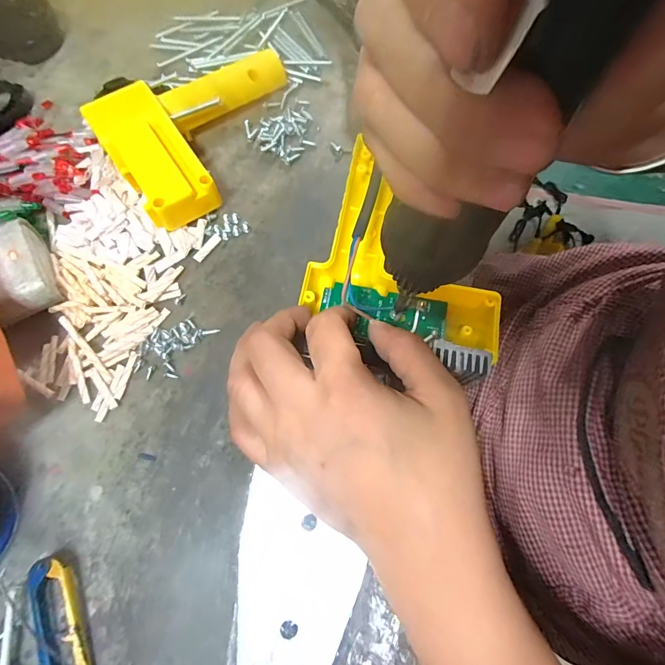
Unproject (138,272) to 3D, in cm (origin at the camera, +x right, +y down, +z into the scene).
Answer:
(-13.2, -4.1, 26.0)

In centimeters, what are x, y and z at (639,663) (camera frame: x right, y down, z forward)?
(25.1, 27.1, 31.2)

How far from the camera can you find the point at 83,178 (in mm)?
282

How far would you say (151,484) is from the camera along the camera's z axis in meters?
0.218

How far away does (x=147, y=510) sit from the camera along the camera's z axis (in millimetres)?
214

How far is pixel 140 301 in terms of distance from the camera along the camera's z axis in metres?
0.252

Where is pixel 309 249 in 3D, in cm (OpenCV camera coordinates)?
(-1.6, -5.8, 27.0)

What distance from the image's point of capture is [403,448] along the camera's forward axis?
0.147m

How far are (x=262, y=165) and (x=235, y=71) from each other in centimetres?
7.5

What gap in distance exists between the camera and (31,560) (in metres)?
0.206

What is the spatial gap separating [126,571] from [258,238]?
215 millimetres

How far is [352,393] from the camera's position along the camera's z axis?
149 mm

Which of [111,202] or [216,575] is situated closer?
[216,575]

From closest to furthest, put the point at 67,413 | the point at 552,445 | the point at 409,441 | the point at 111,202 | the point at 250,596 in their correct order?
the point at 409,441, the point at 250,596, the point at 67,413, the point at 111,202, the point at 552,445

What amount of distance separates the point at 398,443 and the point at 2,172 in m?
0.333

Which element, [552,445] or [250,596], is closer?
[250,596]

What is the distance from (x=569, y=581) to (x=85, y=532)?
0.359 metres

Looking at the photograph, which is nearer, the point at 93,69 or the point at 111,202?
the point at 111,202

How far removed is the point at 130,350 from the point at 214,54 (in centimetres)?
26.6

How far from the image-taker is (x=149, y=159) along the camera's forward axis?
0.260 meters

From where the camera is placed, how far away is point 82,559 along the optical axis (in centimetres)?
20.7

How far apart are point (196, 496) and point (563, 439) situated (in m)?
0.277

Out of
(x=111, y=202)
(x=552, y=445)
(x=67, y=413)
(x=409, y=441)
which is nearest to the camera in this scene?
(x=409, y=441)
